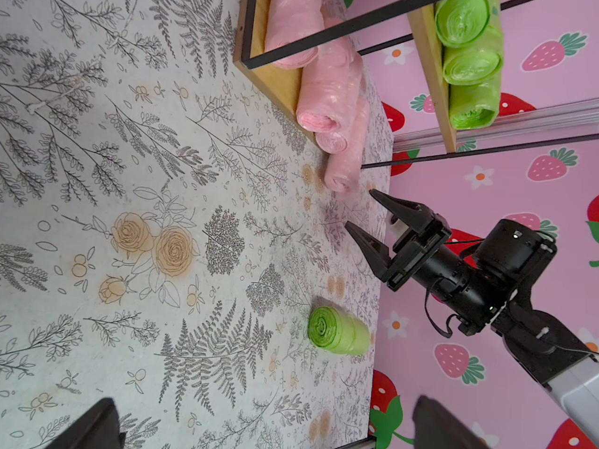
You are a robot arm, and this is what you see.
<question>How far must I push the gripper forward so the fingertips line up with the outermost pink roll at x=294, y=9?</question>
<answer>Around 0.319 metres.</answer>
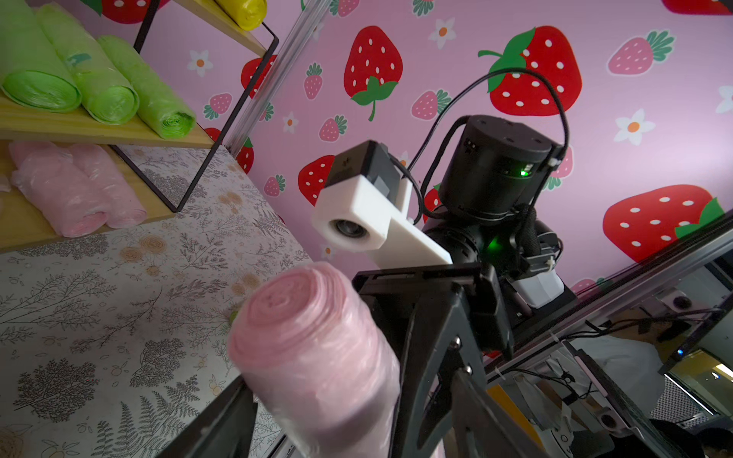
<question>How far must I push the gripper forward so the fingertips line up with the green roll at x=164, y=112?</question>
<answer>Around 0.310 metres.</answer>
